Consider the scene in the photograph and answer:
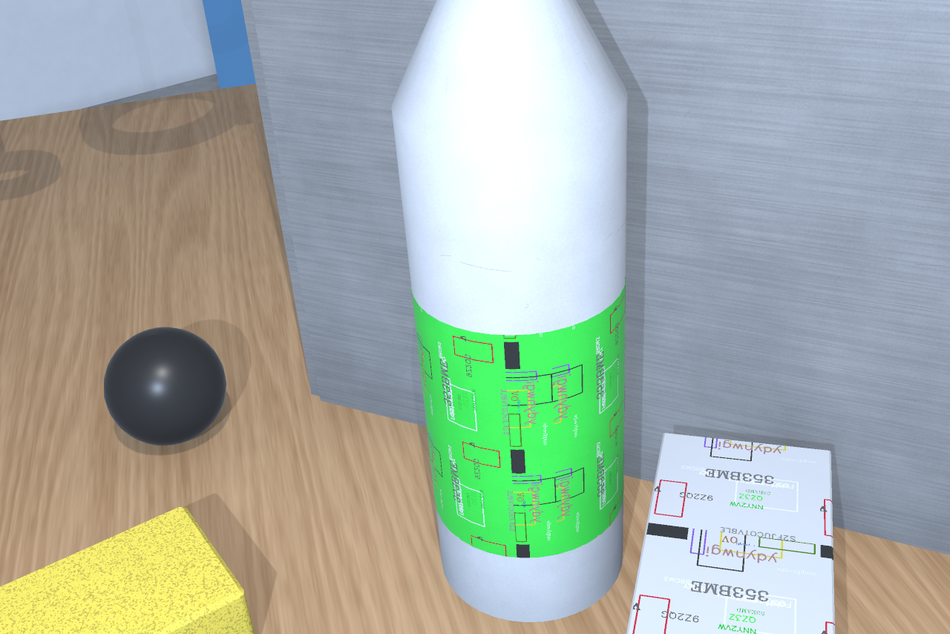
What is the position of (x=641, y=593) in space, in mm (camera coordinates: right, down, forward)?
(63, 105, 409)

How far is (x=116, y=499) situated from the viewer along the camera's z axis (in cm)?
58.0

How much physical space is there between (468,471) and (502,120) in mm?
157

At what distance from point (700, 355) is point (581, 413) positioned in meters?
0.10

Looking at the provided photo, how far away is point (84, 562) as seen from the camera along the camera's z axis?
486mm

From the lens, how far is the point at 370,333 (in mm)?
598

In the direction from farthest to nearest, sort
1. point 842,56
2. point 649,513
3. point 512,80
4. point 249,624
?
1. point 249,624
2. point 649,513
3. point 842,56
4. point 512,80

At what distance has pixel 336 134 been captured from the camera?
0.54 meters

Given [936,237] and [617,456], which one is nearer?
[936,237]

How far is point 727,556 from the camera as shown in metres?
0.42

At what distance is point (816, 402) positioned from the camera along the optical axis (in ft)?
1.63

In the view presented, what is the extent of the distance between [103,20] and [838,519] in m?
3.52

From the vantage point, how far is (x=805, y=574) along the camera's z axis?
1.351 feet

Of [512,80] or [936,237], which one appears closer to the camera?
[512,80]

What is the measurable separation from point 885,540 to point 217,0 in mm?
3145

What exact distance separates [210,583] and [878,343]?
30.9 cm

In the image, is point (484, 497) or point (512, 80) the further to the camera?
point (484, 497)

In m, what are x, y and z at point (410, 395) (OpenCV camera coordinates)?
(-0.036, 0.044, 0.609)

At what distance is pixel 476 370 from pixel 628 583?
15.2 cm

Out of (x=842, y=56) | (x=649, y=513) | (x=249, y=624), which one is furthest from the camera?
(x=249, y=624)

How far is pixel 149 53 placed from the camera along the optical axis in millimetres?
3693

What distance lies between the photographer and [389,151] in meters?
0.53

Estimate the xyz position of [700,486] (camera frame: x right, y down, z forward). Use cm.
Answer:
(9.6, 7.2, 45.8)
